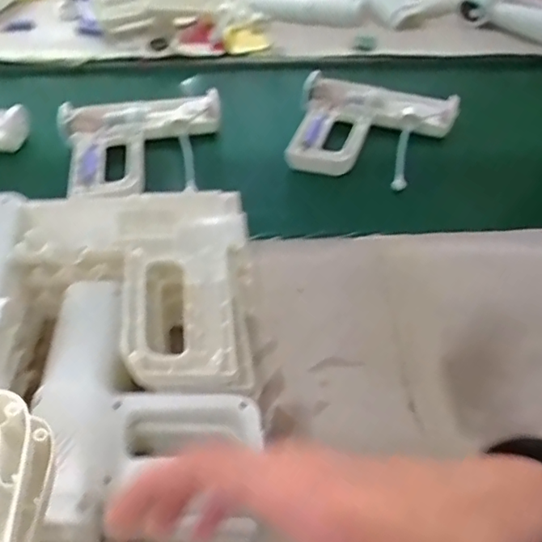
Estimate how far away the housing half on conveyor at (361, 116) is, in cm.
74.3
